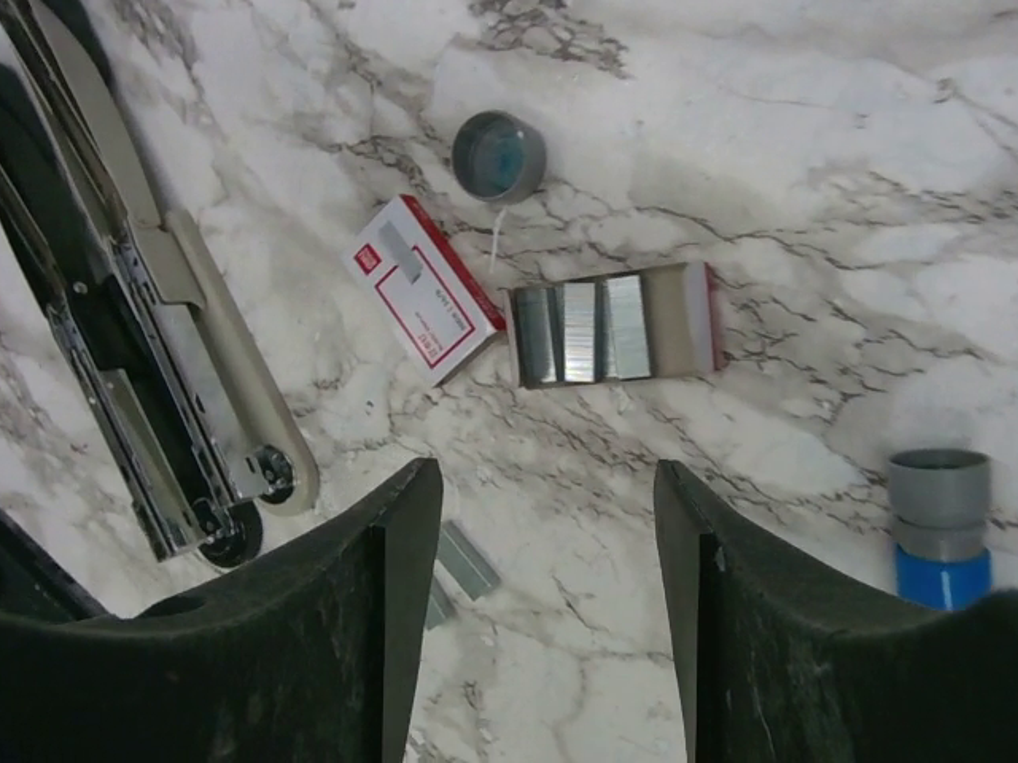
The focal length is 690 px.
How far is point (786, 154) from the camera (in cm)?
22.9
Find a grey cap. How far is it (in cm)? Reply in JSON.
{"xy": [939, 476], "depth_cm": 20.0}
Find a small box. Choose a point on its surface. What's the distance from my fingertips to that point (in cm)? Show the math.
Where the fingertips would meet: pixel (550, 473), depth ≈ 14.9 cm
Small box: pixel (404, 263), depth ≈ 27.5 cm
Ahead = object depth - fingertip depth = 27.5 - 14.9 = 12.6 cm
Right of the fingertips ≈ -6.3 cm
Down from the fingertips ≈ -6.8 cm
Total distance = √(ahead² + right² + down²) = √(12.6² + (-6.3)² + (-6.8)²) = 15.6 cm
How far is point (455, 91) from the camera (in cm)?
26.8
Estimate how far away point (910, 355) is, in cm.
22.4
